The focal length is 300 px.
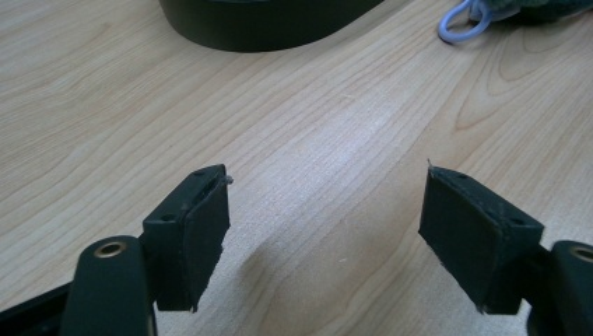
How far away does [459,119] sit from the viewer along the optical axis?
0.145 meters

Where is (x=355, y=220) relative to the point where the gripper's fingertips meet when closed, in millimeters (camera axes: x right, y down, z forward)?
(14, 15, 9)

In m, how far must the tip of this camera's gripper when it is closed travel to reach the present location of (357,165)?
0.029

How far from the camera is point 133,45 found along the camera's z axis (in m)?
0.194

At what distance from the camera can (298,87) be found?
0.164 m

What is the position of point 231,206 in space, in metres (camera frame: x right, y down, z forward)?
(-0.027, 0.016, 0.128)

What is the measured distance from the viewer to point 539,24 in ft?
0.593

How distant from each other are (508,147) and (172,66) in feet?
0.597

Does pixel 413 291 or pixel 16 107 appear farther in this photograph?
pixel 16 107

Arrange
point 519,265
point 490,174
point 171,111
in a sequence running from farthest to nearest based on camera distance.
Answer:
point 171,111 > point 490,174 > point 519,265

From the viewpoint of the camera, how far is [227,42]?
179 mm

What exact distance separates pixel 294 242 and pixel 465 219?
0.206 ft

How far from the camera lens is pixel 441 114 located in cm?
14.8

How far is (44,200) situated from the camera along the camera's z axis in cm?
13.4

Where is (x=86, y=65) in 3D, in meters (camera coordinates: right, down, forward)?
(-0.129, -0.063, 0.185)

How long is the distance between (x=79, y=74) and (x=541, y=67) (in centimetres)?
26.3

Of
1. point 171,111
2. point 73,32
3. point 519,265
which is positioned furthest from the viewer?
point 73,32

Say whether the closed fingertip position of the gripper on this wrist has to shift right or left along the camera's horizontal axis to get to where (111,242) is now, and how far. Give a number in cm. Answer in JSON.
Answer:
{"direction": "left", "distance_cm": 5.1}

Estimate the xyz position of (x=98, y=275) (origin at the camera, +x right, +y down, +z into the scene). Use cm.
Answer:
(-3.7, 2.0, 5.6)

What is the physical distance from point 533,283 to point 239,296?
3.39 inches

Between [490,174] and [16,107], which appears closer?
[490,174]

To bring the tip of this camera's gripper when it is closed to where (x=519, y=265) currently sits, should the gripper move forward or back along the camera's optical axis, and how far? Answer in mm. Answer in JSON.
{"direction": "back", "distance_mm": 48}

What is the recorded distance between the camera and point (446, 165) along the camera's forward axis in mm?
132

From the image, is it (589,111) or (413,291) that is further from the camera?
(589,111)

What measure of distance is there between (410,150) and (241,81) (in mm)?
97

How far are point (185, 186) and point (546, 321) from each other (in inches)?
3.42

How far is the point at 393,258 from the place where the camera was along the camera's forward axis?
0.368ft
